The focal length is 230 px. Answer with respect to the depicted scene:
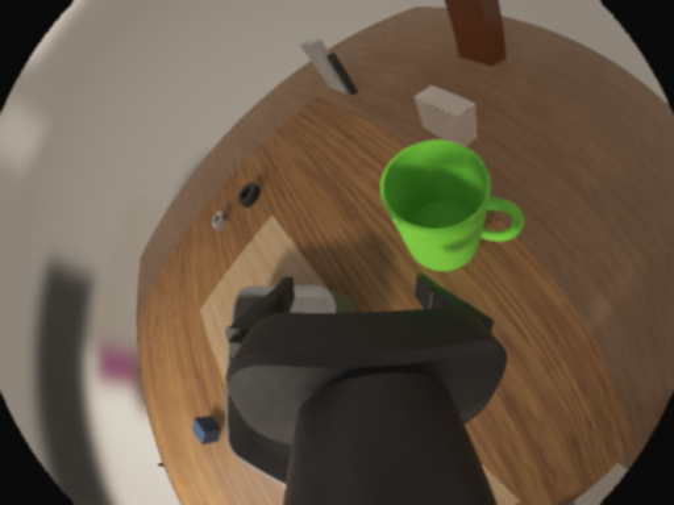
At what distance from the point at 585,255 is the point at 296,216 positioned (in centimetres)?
144.6

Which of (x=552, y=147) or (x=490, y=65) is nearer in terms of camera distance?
(x=552, y=147)

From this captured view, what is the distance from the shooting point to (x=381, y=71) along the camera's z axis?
1.999 meters

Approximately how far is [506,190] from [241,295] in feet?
4.651

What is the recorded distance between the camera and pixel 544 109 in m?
0.976

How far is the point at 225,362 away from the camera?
0.337 m

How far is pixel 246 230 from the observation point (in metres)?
0.420

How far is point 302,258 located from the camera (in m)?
0.328

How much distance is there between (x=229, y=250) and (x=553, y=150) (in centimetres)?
186.6

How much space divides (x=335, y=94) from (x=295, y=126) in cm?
233.6

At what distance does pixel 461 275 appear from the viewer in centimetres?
21.7

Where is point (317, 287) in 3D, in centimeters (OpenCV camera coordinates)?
(-2.0, 3.7, 23.8)

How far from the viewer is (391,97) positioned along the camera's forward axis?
1742mm

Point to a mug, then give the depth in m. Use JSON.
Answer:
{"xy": [442, 200], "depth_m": 0.248}

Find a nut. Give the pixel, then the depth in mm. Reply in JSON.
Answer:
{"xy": [221, 222], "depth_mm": 460}

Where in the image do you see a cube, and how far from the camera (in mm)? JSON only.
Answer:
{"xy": [206, 429], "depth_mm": 269}

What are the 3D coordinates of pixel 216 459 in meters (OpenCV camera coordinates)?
(-0.246, 0.423, 0.274)

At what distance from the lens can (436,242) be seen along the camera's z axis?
0.160m

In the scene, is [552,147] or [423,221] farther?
[552,147]
